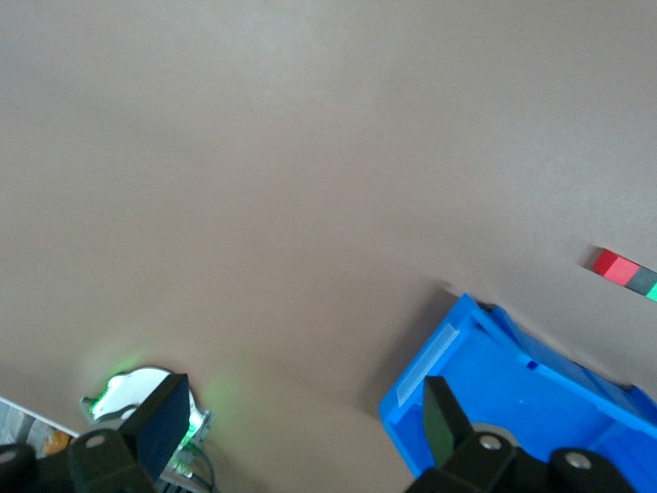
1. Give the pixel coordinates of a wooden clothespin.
I don't see the wooden clothespin anywhere in the frame.
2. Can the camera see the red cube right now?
yes
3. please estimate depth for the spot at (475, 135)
55.4 cm
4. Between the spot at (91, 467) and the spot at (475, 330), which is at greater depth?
the spot at (475, 330)
